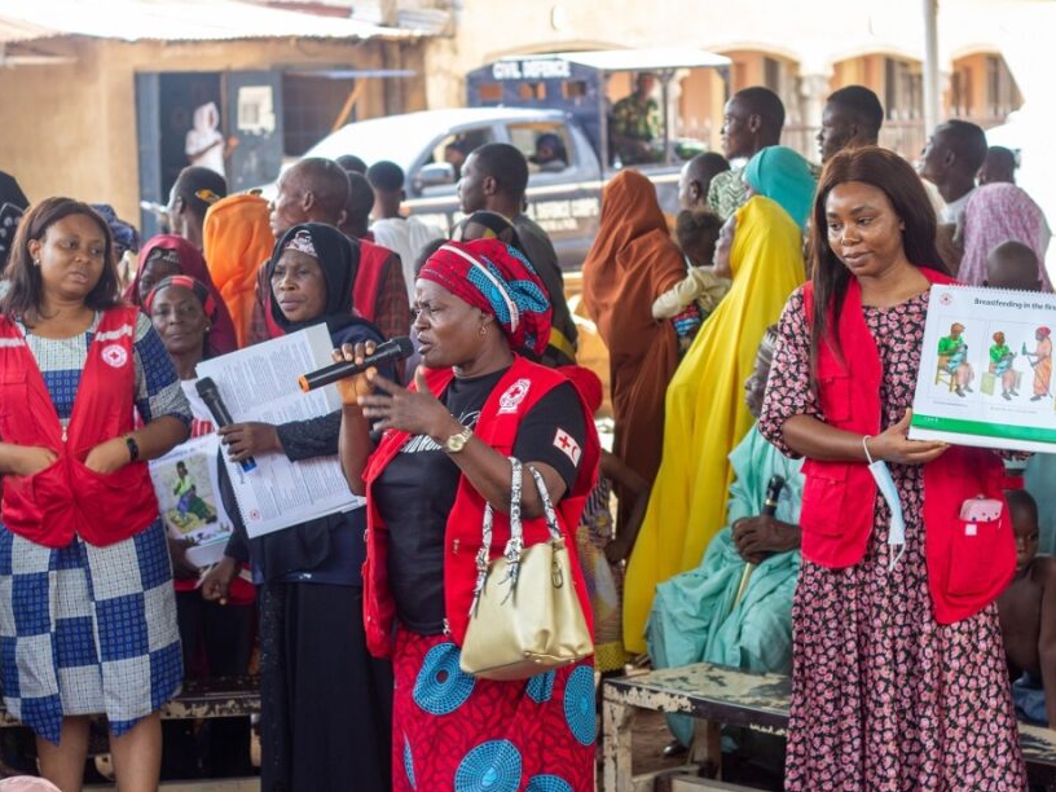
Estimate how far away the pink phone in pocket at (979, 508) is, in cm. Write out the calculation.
Opposite edges: (961, 507), (1002, 512)
True size: about 9.7 cm
Size in pixels = sqrt((1002 - 961)^2 + (512 - 507)^2) = 41 px
Focal length: about 1920 px
Depth = focal length * true size / size in pixels = 1920 * 9.7 / 41 = 454.2 cm
